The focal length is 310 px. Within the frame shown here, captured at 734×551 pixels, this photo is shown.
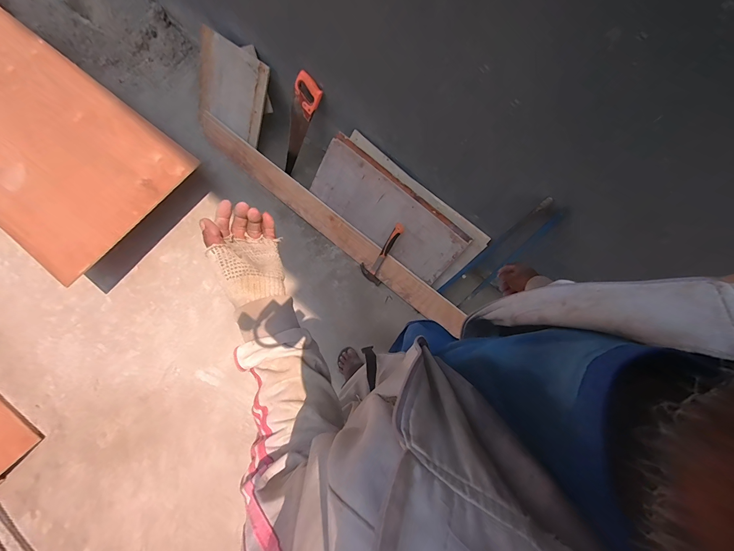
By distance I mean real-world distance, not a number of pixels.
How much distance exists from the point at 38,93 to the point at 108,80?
1.476ft

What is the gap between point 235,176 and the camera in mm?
1589

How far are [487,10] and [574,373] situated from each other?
74.4cm

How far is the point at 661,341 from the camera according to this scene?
19.1 centimetres

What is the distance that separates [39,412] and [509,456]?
6.494 feet

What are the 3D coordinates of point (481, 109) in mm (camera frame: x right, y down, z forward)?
(315, -457, 855)

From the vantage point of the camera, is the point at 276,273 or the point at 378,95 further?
the point at 378,95

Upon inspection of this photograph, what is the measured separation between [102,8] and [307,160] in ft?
4.90

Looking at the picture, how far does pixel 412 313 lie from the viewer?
144.2 cm

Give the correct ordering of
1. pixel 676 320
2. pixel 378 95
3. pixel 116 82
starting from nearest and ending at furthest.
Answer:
pixel 676 320, pixel 378 95, pixel 116 82

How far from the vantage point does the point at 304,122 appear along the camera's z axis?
4.590 feet

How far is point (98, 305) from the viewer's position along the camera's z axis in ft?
4.79

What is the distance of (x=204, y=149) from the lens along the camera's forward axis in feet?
5.31

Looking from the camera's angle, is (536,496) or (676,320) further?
(676,320)

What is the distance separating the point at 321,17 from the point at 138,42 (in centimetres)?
137.6

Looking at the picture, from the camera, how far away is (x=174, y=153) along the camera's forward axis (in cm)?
132.6

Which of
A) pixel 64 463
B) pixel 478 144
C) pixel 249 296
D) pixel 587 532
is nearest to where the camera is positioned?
pixel 587 532

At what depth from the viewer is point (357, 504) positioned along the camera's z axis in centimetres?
14.5

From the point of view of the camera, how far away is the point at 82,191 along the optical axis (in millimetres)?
1316

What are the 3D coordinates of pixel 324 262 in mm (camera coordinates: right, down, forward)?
(-204, -64, 1503)

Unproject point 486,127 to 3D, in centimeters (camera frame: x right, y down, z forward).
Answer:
(34.2, -42.1, 88.6)

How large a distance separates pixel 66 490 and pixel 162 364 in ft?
1.94

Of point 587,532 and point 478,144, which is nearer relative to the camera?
point 587,532
